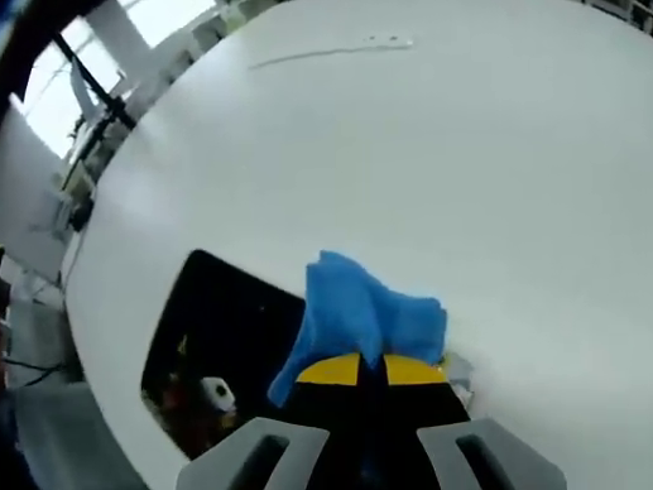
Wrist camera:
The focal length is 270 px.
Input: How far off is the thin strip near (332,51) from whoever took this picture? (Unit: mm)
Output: It's roughly 307 millimeters from the lens.
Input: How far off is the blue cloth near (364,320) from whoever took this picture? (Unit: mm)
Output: It's roughly 114 millimeters from the lens.
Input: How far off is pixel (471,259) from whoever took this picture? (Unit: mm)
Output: It's roughly 134 millimeters from the lens.
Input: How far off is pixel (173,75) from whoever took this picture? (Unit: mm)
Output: It's roughly 3586 millimeters from the lens.
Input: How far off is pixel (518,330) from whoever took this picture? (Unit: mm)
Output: It's roughly 108 millimeters from the lens.
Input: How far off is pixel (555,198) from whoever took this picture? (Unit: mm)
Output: It's roughly 124 millimeters from the lens.
